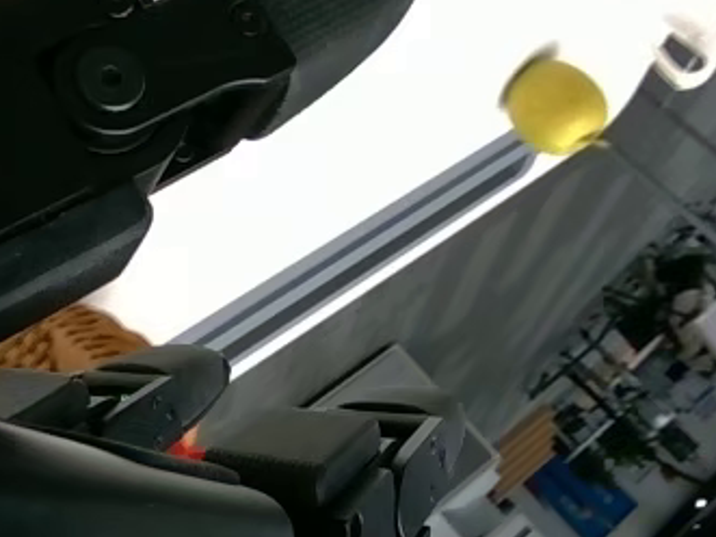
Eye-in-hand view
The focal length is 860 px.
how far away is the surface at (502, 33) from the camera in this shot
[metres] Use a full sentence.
The camera is separated from the surface at (502, 33) by 0.515 metres.
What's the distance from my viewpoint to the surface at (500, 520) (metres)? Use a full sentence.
Along the camera's viewing axis, the surface at (500, 520) is 3.361 metres out.
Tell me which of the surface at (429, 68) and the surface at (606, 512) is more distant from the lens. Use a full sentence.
Out of the surface at (429, 68) and the surface at (606, 512), the one further from the camera is the surface at (606, 512).
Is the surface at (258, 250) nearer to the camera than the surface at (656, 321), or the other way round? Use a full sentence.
Of the surface at (656, 321) and the surface at (258, 250), the shallower in depth is the surface at (258, 250).
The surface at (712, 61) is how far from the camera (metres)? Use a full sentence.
The camera sees the surface at (712, 61) at a depth of 0.547 metres.
